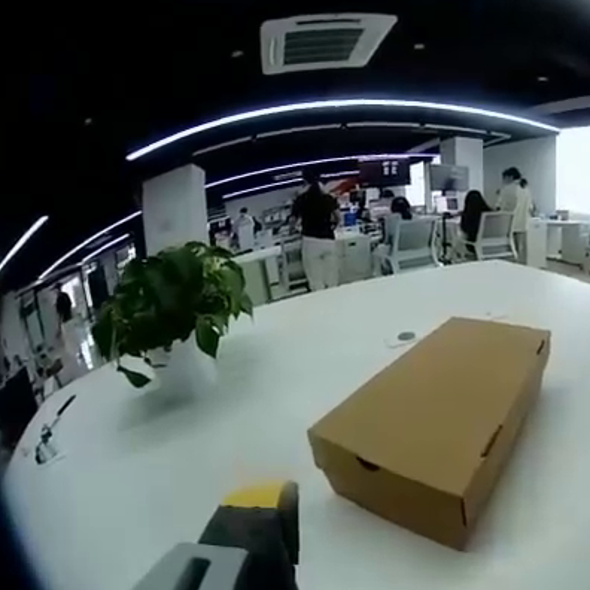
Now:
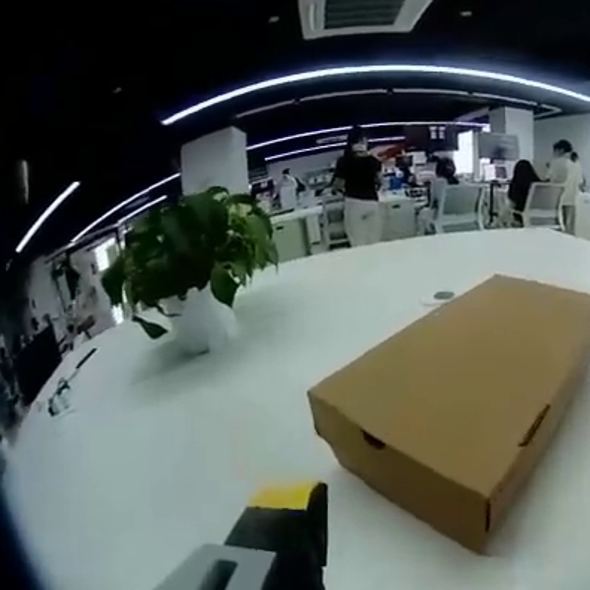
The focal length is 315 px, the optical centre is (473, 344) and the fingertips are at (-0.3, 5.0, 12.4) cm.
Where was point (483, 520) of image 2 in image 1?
[460, 517]
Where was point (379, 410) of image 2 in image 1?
[371, 441]
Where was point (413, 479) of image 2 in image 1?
[401, 492]
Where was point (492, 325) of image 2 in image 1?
[452, 365]
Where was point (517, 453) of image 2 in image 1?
[481, 462]
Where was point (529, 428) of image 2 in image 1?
[487, 443]
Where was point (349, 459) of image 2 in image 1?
[343, 485]
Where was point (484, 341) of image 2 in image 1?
[447, 379]
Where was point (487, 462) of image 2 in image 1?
[458, 470]
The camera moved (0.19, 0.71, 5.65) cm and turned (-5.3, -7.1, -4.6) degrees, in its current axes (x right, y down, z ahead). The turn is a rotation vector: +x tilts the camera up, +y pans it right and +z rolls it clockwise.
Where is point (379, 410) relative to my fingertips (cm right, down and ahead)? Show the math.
In image 1: (371, 441)
Lens distortion: too large to triangulate
Depth by eye ≈ 19.4 cm
Right of the camera ≈ -6.1 cm
Down from the camera ≈ 4.3 cm
Offset = (right, down, depth) - fingertips = (-6.1, 4.3, 19.4) - (-0.3, 5.0, 12.4) = (-5.8, -0.7, 7.0) cm
Is that point where the fingertips would close? no
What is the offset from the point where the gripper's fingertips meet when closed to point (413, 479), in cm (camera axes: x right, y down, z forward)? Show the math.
In image 1: (401, 492)
Lens distortion: too large to triangulate
Depth by eye ≈ 17.5 cm
Right of the camera ≈ -3.6 cm
Down from the camera ≈ 8.1 cm
Offset = (right, down, depth) - fingertips = (-3.6, 8.1, 17.5) - (-0.3, 5.0, 12.4) = (-3.3, 3.1, 5.1) cm
Is that point where the fingertips would close? no
